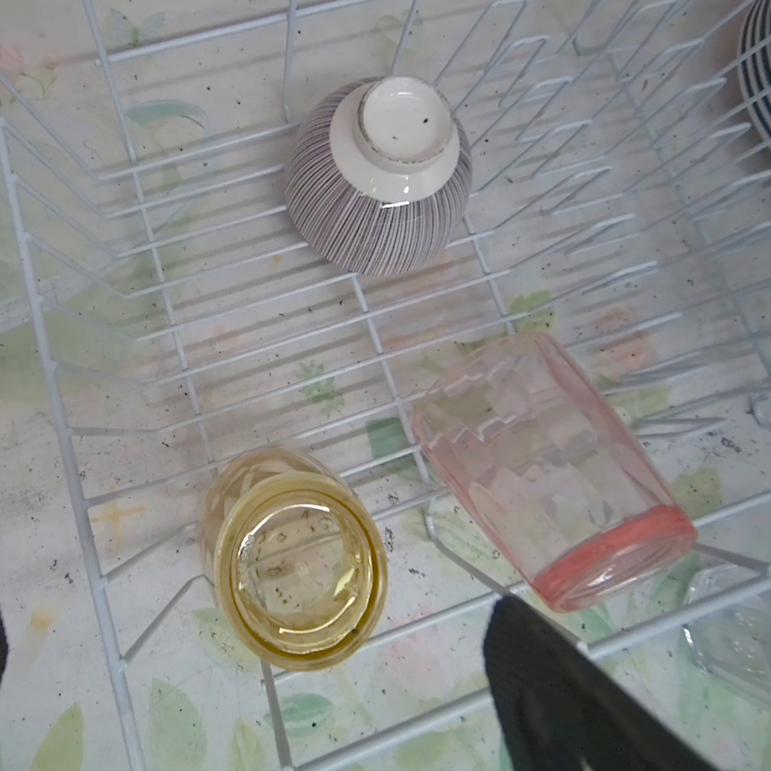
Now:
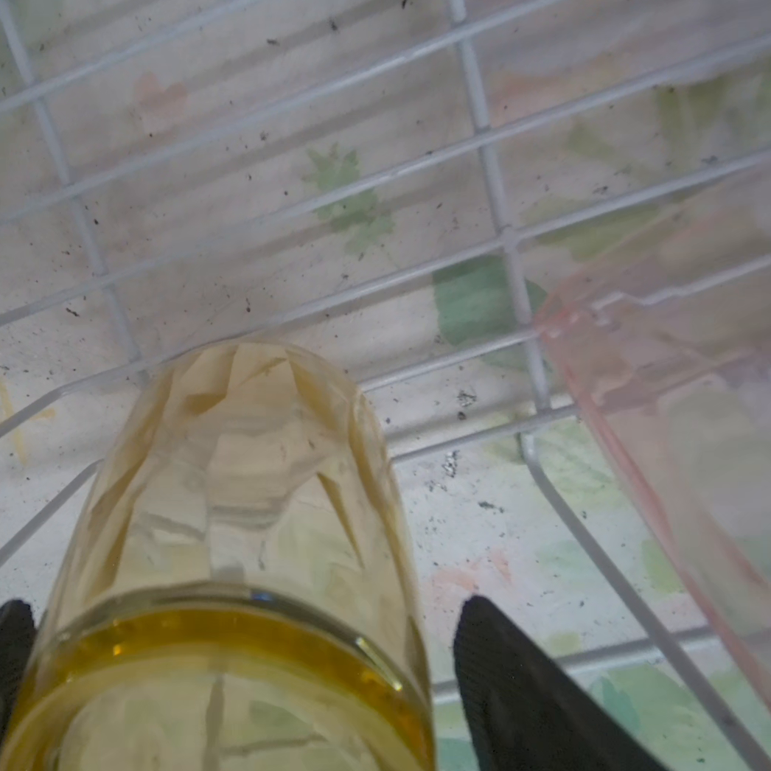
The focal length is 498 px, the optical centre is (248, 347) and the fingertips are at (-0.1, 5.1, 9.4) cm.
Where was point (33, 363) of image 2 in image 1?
[136, 476]
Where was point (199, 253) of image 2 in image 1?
[242, 411]
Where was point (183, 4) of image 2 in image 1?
[240, 296]
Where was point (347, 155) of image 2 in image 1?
[319, 365]
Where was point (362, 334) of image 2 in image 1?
[332, 459]
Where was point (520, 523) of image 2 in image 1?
[436, 584]
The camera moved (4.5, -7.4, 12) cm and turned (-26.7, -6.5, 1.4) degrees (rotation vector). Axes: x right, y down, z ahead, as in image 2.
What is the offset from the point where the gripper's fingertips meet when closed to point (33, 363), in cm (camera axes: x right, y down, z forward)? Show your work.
Match in image 1: (136, 476)
Lens distortion: small
Corrected for the turn = (136, 476) rotated by (26.7, 6.5, -1.4) degrees = (196, 241)
Disparity in x = 196 - 33 = 163 px
Pixels from centre = 196 - 248 = -52 px
Depth = (focal length * move right - pixels from centre * move ahead) / disparity = (498 * 4.5 - (-52) * 12) / 163 = (2241 - (-624)) / 163 = 2865 / 163 = 17.6 cm
Right of the camera = (x - centre x) * depth / focal length = (33 - 248) * 17.6 / 498 = -7.6 cm
Down from the camera = (y - centre y) * depth / focal length = (363 - 347) * 17.6 / 498 = 0.6 cm
From the fingertips = (right, down, depth) - fingertips = (-7.6, 0.6, 17.6) - (-0.1, 5.1, 9.4) = (-7.5, -4.5, 8.2) cm
Between the fingers? no
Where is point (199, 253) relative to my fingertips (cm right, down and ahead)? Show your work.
Match in image 1: (242, 411)
Lens distortion: small
Corrected for the turn = (242, 411) rotated by (26.7, 6.5, -1.4) degrees = (300, 171)
Disparity in x = 300 - 199 = 101 px
Pixels from centre = 300 - 248 = 52 px
Depth = (focal length * move right - pixels from centre * move ahead) / disparity = (498 * 4.5 - 52 * 12) / 101 = (2241 - 624) / 101 = 1617 / 101 = 16.0 cm
Right of the camera ~ -1.6 cm
Down from the camera ~ -2.8 cm
From the fingertips = (right, down, depth) - fingertips = (-1.6, -2.8, 16.0) - (-0.1, 5.1, 9.4) = (-1.5, -7.9, 6.6) cm
Between the fingers? no
